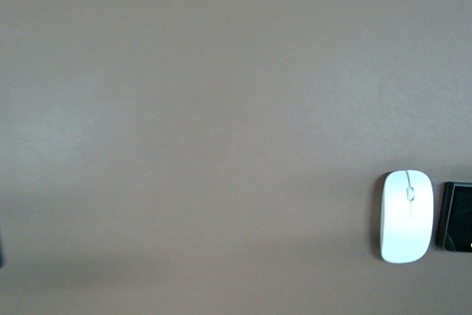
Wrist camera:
**Question:** Would the phone sit on the left once the photo is rotated through 180 degrees?
**Answer:** yes

**Question:** Using clock directions with 12 straight ahead, is the phone nearer 9 o'clock or 3 o'clock for someone behind the camera facing the same way?
**Answer:** 3 o'clock

**Question:** Which side of the image centre is crowded by the mouse, left or right?
**Answer:** right

